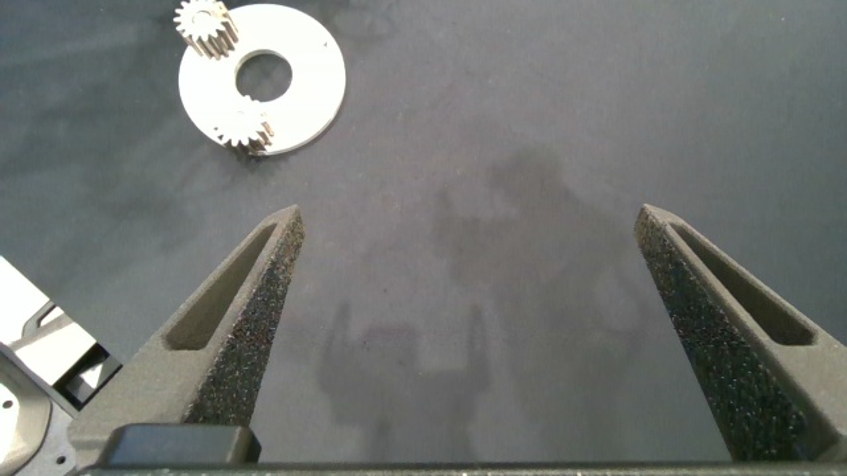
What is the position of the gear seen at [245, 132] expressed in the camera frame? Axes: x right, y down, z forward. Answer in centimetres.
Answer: -14.8, -8.5, 34.5
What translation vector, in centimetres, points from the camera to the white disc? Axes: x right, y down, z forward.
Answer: -12.9, -18.0, 37.2
